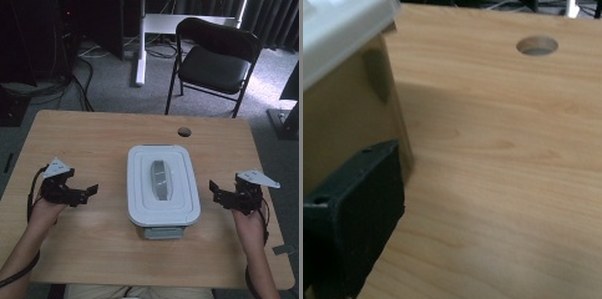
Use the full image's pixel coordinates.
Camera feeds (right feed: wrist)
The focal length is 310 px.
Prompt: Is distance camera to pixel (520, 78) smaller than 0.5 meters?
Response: Yes.

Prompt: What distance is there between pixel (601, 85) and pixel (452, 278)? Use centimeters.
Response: They're about 22.5 centimeters apart.

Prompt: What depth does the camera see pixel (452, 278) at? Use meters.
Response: 0.186 meters or so.

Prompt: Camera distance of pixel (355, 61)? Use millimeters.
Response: Maybe 162 millimeters.

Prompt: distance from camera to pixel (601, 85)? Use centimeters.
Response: Pixel (601, 85) sits about 28.3 centimeters away.

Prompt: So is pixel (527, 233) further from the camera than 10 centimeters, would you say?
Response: Yes.

